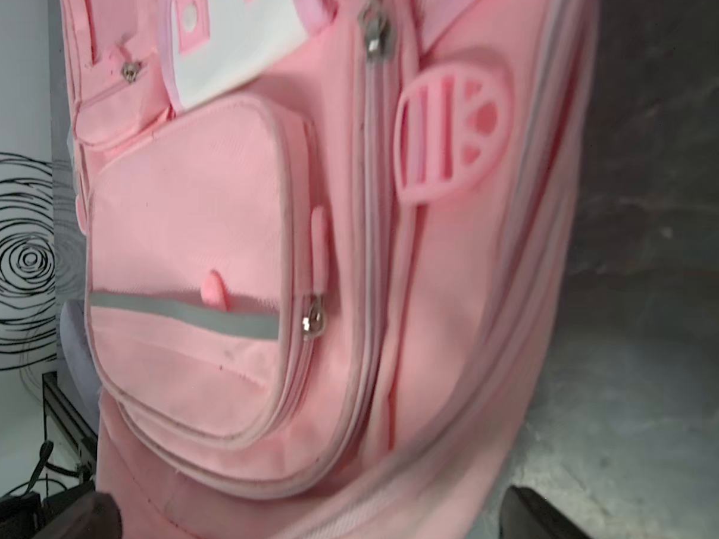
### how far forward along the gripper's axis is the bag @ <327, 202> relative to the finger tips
77 millimeters

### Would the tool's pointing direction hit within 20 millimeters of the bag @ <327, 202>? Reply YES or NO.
NO

